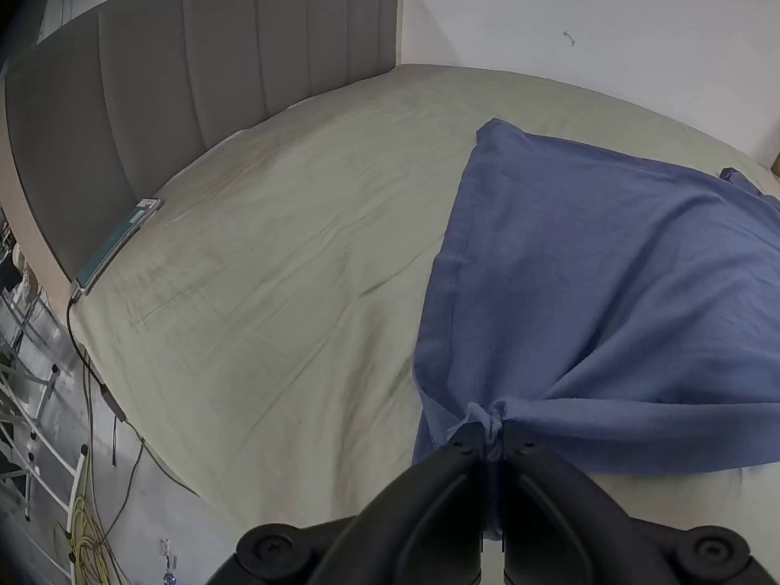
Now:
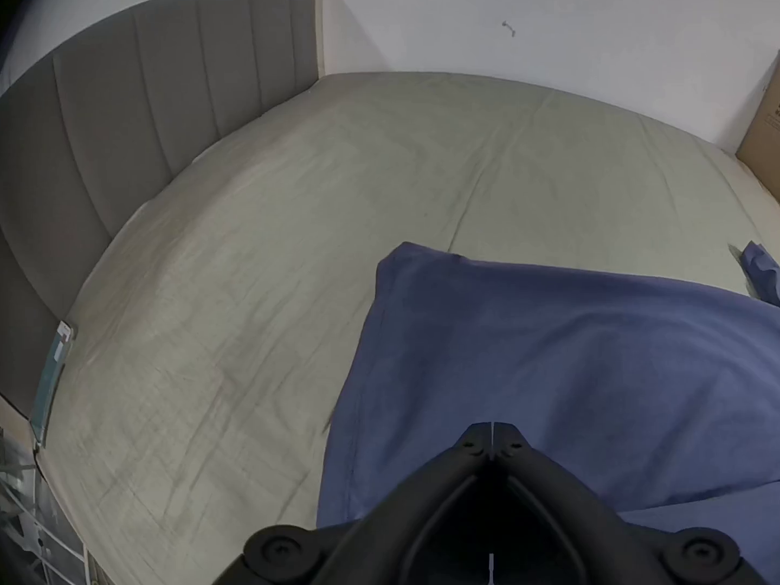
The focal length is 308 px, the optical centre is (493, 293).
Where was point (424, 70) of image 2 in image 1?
[492, 69]
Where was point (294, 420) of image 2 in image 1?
[401, 238]
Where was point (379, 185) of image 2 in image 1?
[469, 130]
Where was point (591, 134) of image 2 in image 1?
[637, 127]
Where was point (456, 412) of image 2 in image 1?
[537, 243]
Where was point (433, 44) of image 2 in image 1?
[502, 46]
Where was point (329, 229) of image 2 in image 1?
[431, 147]
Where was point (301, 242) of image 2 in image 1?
[408, 152]
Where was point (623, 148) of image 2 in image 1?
[664, 141]
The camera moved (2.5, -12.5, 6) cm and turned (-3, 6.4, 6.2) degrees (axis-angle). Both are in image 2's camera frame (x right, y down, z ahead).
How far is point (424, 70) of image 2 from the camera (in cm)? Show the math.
Match in image 1: (492, 69)
Lens distortion: too large to triangulate
Depth by eye: about 77.1 cm
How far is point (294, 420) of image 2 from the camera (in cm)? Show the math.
Match in image 1: (401, 238)
Lens distortion: too large to triangulate
Depth by eye: about 15.8 cm
